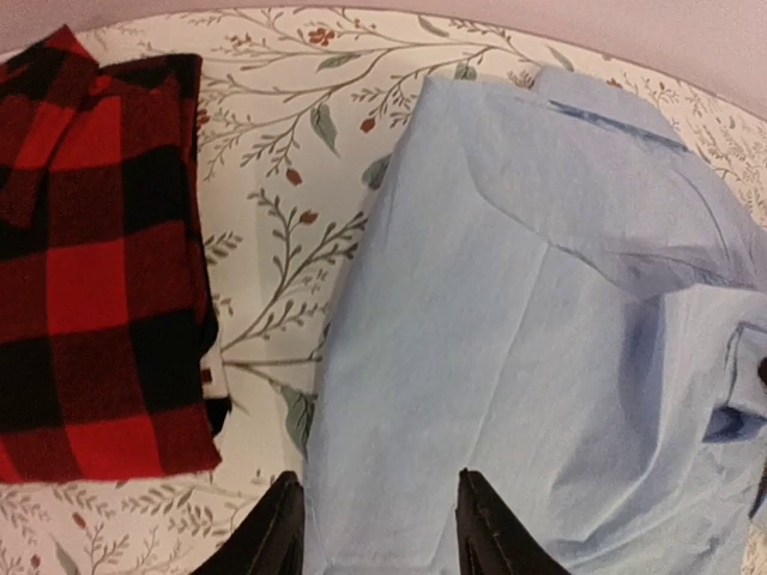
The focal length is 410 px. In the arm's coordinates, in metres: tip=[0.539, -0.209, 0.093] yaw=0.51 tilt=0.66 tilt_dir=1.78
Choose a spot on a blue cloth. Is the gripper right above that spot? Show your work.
Blue cloth: at (549, 326)
Spot straight below the gripper: (338, 430)
Offset right in the picture ≈ 0.112 m
Offset up in the picture ≈ 0.047 m
Picture right, in the arm's axes = (cos(yaw), sin(yaw)) = (cos(0.51), sin(0.51)) = (0.873, 0.488)
Picture up, in the arm's axes = (-sin(yaw), cos(yaw)) = (-0.488, 0.873)
Move = offset right · picture right + offset up · picture up = 0.112 · (0.873, 0.488) + 0.047 · (-0.488, 0.873) = (0.075, 0.096) m
Target = tip + move = (0.539, -0.209) + (0.075, 0.096) = (0.614, -0.113) m
Length of the move = √(0.075² + 0.096²) = 0.122 m
Lined up (within 0.02 m)? 0.122 ≥ 0.02, so no
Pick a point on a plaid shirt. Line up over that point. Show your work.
Plaid shirt: at (108, 320)
Spot straight below the gripper: (338, 430)
Offset right in the picture ≈ -0.099 m
Offset up in the picture ≈ 0.044 m
Picture right, in the arm's axes = (cos(yaw), sin(yaw)) = (cos(0.51), sin(0.51)) = (0.873, 0.488)
Picture up, in the arm's axes = (-sin(yaw), cos(yaw)) = (-0.488, 0.873)
Move = offset right · picture right + offset up · picture up = -0.099 · (0.873, 0.488) + 0.044 · (-0.488, 0.873) = (-0.108, -0.010) m
Target = tip + move = (0.539, -0.209) + (-0.108, -0.010) = (0.431, -0.219) m
Length of the move = √((-0.108)² + (-0.010)²) = 0.108 m
Lined up already (within 0.02 m)? 0.108 ≥ 0.02, so no
